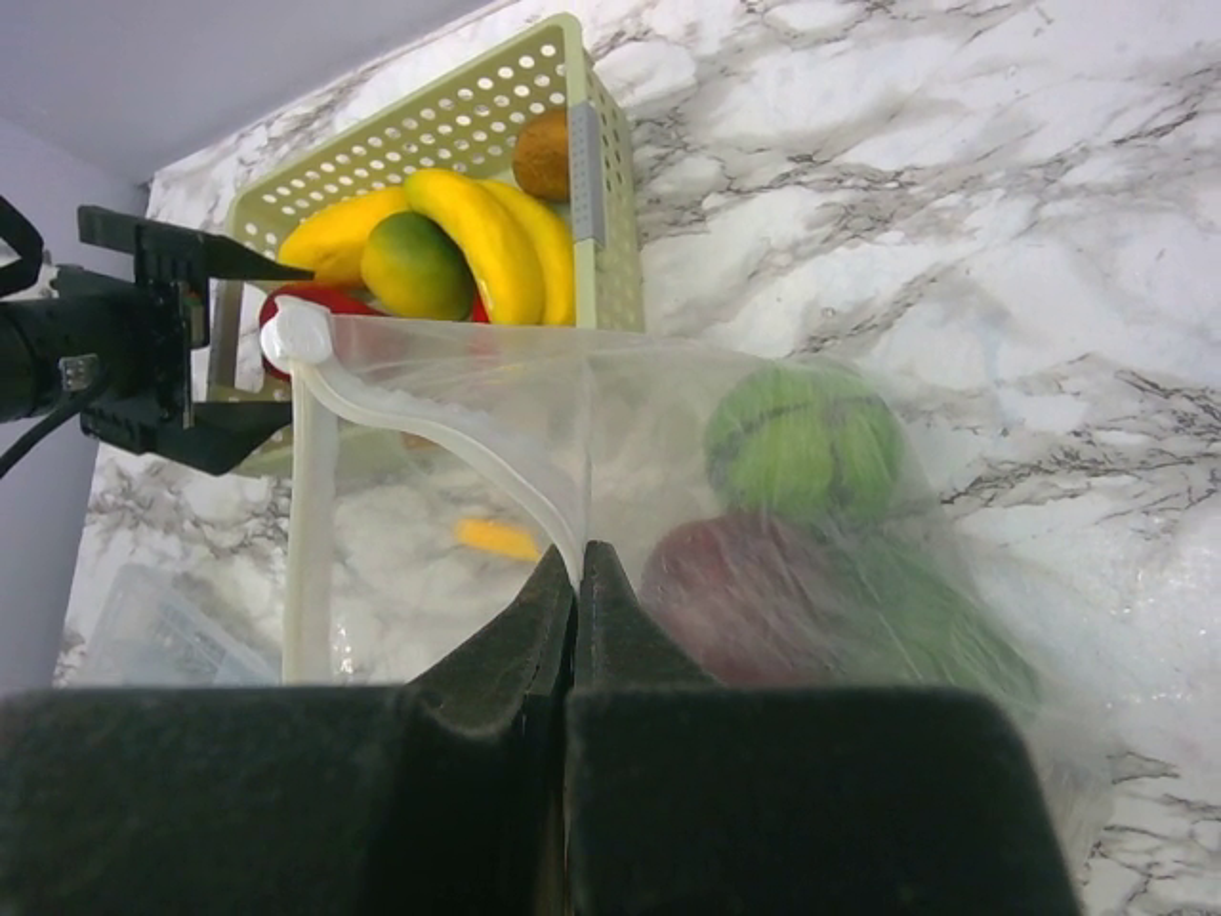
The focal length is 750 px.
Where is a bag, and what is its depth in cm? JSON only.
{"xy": [756, 491], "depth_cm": 33.7}
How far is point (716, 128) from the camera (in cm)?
43.6
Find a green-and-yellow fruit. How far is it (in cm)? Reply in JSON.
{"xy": [416, 275], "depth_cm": 44.4}
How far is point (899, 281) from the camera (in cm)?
36.3
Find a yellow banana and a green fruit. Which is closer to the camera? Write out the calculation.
Yellow banana: at (498, 249), depth ~ 40.6 cm
Green fruit: at (804, 447), depth ~ 34.4 cm
Depths: 34.4 < 40.6
Closer: green fruit
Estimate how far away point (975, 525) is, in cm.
32.3
